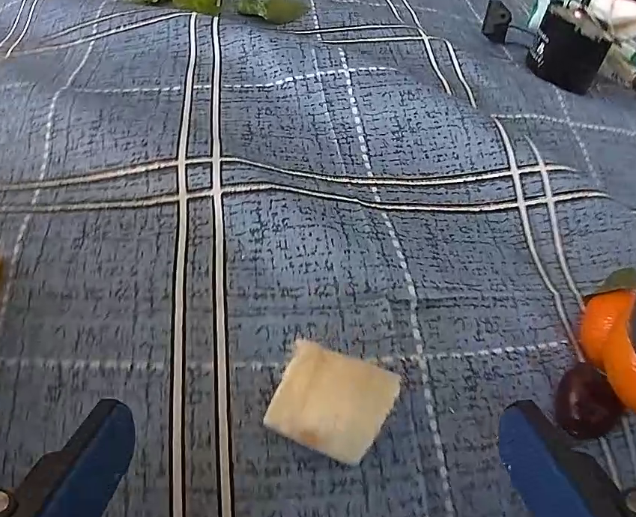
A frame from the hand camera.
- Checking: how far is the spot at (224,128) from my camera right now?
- The spot at (224,128) sits about 20.8 cm away.
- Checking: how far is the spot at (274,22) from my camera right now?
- The spot at (274,22) sits about 28.7 cm away.
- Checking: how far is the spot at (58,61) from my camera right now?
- The spot at (58,61) sits about 23.6 cm away.
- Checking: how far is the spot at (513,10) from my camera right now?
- The spot at (513,10) sits about 37.2 cm away.
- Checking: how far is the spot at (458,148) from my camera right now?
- The spot at (458,148) sits about 21.0 cm away.
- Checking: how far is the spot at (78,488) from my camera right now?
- The spot at (78,488) sits about 7.3 cm away.
